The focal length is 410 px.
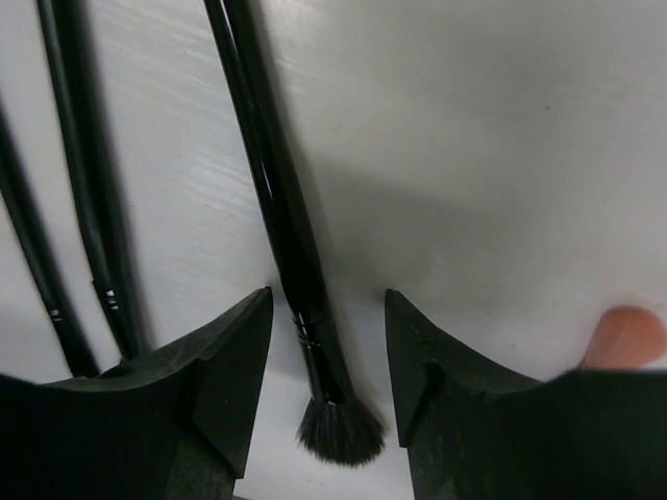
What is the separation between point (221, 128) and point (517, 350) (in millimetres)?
135

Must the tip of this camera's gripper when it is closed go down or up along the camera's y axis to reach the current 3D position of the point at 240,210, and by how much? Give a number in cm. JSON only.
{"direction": "up", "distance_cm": 3.1}

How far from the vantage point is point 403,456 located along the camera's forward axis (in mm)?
101

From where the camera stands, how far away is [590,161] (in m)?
0.121

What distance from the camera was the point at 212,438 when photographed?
82 mm

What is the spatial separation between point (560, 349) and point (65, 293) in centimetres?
19.3

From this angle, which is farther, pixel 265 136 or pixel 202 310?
pixel 202 310

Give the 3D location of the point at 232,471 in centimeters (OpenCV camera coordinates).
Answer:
(-2.7, 5.4, 9.8)

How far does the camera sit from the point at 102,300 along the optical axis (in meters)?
0.149

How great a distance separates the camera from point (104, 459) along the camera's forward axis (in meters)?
0.052

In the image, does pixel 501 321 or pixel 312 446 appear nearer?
pixel 501 321

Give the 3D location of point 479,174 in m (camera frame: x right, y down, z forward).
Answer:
(0.042, -0.022, 0.125)

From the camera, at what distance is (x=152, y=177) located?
0.131 m

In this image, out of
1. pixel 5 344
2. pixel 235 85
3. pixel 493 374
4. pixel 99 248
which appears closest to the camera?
pixel 493 374

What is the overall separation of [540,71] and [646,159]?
44 mm

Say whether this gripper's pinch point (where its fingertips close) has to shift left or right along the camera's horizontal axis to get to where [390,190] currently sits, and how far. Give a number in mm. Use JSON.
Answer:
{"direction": "right", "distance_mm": 21}

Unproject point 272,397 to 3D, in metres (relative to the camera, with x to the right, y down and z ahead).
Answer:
(-0.031, 0.067, 0.181)

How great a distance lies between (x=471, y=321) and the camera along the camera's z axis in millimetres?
153

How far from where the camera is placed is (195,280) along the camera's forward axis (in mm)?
151

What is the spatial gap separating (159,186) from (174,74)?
3.6 cm

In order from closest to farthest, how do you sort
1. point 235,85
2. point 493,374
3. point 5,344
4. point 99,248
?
point 493,374, point 235,85, point 99,248, point 5,344

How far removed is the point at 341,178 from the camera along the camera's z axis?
0.128m

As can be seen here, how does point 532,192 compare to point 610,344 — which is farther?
point 610,344

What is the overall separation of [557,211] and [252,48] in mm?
103

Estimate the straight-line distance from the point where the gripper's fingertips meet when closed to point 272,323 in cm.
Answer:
2.6

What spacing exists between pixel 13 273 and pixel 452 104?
0.169 meters

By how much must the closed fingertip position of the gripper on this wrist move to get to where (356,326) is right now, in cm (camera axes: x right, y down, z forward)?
(1.1, 1.1, 0.8)
